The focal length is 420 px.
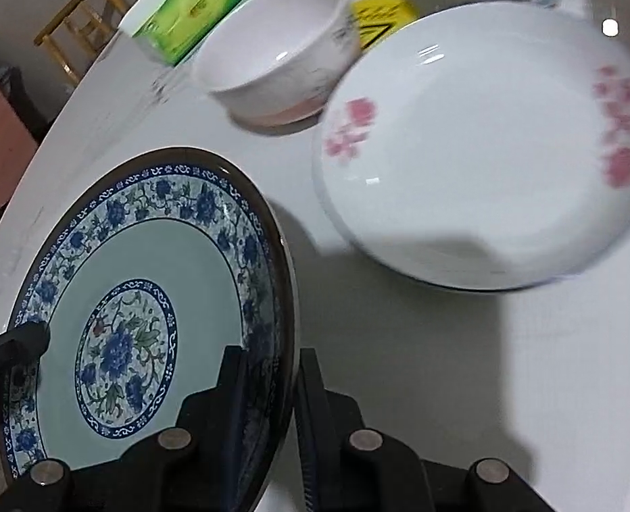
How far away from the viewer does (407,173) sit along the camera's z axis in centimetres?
20.7

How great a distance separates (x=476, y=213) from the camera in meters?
0.179

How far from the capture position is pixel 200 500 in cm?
6.6

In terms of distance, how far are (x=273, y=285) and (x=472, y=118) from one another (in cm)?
14.8

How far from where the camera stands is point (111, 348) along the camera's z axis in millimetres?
173

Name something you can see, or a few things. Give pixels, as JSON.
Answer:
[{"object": "white bowl", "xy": [274, 52]}]

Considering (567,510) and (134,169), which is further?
(134,169)

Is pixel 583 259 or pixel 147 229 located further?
pixel 147 229

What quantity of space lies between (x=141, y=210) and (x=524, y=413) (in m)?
0.189

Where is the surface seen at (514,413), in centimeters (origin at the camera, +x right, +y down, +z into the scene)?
(7.8, 6.0, 13.7)

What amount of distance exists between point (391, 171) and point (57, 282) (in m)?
0.192

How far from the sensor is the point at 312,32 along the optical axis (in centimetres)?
27.0

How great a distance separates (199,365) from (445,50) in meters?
0.208

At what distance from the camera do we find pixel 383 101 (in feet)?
0.723

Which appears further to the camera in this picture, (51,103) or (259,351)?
(51,103)

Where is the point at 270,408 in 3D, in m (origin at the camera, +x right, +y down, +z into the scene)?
(-0.012, 0.043, 0.111)

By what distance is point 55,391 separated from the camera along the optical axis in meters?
0.179

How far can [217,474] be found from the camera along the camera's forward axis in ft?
0.240
